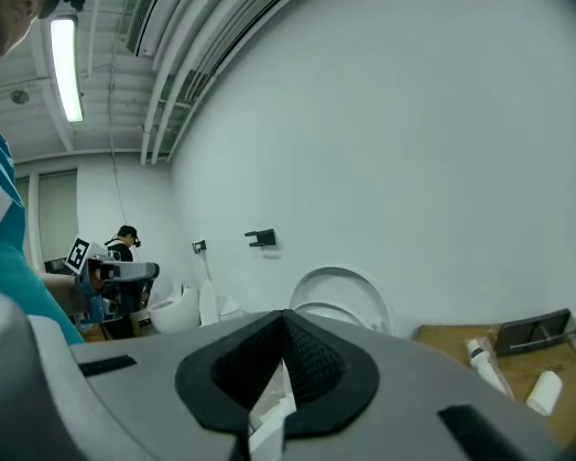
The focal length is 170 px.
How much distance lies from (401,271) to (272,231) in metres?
0.675

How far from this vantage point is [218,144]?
1.239 meters

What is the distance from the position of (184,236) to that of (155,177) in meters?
1.139

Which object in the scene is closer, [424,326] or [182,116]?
[424,326]

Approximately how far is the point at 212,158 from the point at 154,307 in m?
2.081

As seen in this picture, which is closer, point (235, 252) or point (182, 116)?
point (235, 252)

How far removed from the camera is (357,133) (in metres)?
0.573

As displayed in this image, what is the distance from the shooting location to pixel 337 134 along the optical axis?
626 millimetres

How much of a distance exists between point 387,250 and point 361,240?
0.347 ft

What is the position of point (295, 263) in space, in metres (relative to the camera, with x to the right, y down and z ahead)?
(0.042, 0.178, 0.885)

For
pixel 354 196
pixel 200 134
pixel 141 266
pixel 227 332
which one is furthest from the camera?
pixel 200 134

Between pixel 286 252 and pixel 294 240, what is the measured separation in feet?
0.312

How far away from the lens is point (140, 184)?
2029 mm

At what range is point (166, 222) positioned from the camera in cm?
224.0

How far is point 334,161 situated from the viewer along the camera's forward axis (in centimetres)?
65.9

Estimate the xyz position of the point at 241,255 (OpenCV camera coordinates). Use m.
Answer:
(-0.351, 0.194, 1.224)

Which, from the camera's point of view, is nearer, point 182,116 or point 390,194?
point 390,194

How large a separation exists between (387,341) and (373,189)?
0.617 meters

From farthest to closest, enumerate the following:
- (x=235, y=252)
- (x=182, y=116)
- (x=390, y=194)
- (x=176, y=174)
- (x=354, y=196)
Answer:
(x=176, y=174) > (x=182, y=116) > (x=235, y=252) > (x=354, y=196) > (x=390, y=194)

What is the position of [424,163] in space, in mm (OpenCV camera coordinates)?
(459, -223, 446)

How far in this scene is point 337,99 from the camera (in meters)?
0.587

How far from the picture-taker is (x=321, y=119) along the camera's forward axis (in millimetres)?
656

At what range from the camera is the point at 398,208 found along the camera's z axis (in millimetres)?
533
